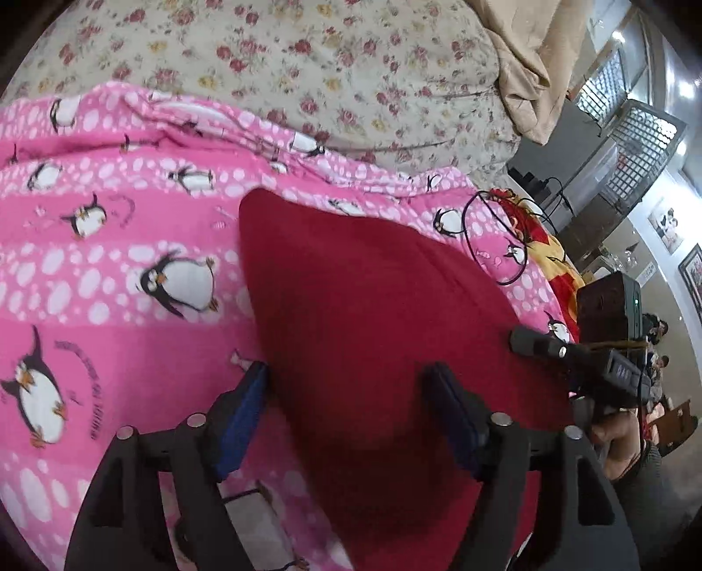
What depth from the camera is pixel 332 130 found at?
313 mm

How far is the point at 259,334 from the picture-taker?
5.55 inches

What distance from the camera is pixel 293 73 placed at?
268 mm

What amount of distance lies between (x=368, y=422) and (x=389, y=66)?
50.7 centimetres

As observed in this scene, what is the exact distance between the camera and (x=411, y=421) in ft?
0.348

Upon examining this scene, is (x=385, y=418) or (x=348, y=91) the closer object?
(x=385, y=418)

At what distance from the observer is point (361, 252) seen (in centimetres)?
16.3

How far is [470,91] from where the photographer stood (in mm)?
434

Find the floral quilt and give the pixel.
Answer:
(306, 57)

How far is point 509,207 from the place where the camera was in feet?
1.484

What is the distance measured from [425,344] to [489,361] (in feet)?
0.156

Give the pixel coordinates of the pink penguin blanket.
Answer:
(109, 263)

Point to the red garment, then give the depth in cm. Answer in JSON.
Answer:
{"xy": [373, 307], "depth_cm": 13.2}

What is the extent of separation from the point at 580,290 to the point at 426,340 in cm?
23.9

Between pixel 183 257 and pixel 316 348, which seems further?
pixel 183 257

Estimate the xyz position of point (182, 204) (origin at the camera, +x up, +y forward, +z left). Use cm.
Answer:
(7.6, 18.6, 14.2)

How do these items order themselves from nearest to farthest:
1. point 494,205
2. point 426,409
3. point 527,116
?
point 426,409, point 494,205, point 527,116

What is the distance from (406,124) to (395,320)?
403 millimetres

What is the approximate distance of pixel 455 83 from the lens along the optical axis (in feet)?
1.339

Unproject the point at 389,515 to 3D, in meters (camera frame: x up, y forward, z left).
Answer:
(-0.093, 0.085, -0.016)
